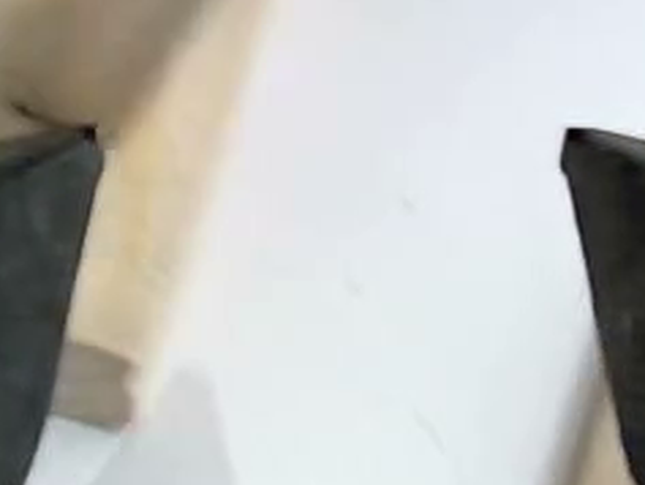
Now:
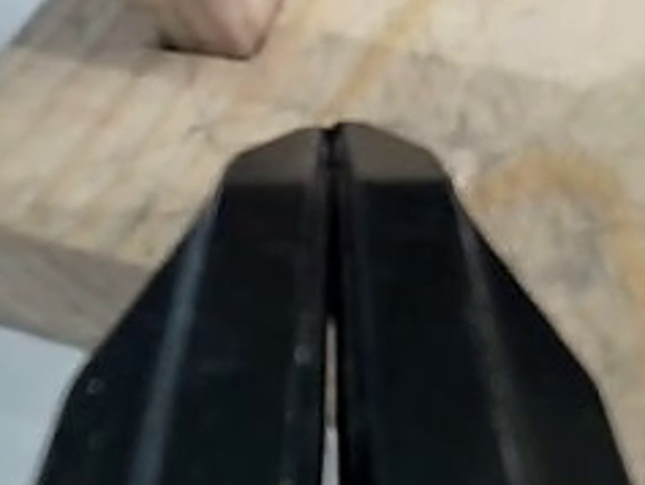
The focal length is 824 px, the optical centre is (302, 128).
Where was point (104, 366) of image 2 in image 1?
on the gripper
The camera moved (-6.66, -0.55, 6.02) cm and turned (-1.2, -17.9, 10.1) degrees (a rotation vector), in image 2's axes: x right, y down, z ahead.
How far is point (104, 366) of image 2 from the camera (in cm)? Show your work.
In image 1: it moves with the camera, so can't triangulate
Depth ≈ 6.4 cm
